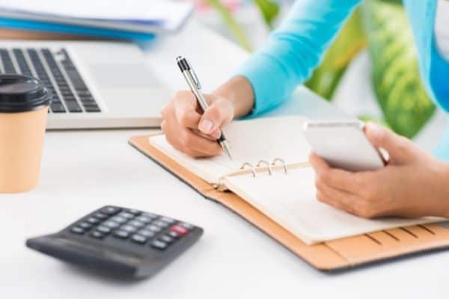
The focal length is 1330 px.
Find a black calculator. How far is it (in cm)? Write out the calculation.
Pixel: (120, 241)
Edges: (26, 244), (201, 234)
Apparent size = √((201 − 26)² + (244 − 234)²) = 175 px
True size ≈ 14.2 cm
Distance = focal length × true size / apparent size = 1330 × 14.2 / 175 = 107.9 cm
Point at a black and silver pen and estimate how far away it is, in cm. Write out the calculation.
Pixel: (199, 95)
Edges: (179, 56), (231, 160)
Apparent size = √((231 − 179)² + (160 − 56)²) = 116 px
True size ≈ 11.5 cm
Distance = focal length × true size / apparent size = 1330 × 11.5 / 116 = 131.9 cm
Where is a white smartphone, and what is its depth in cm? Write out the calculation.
Pixel: (343, 145)
Edges: (304, 126), (385, 164)
Apparent size = √((385 − 304)² + (164 − 126)²) = 89 px
True size ≈ 7.6 cm
Distance = focal length × true size / apparent size = 1330 × 7.6 / 89 = 113.6 cm
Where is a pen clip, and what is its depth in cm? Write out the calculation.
Pixel: (194, 75)
Edges: (185, 58), (200, 88)
Apparent size = √((200 − 185)² + (88 − 58)²) = 34 px
True size ≈ 3.3 cm
Distance = focal length × true size / apparent size = 1330 × 3.3 / 34 = 129.1 cm
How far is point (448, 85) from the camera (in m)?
1.515
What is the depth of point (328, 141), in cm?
112.5
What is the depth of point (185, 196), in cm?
122.6
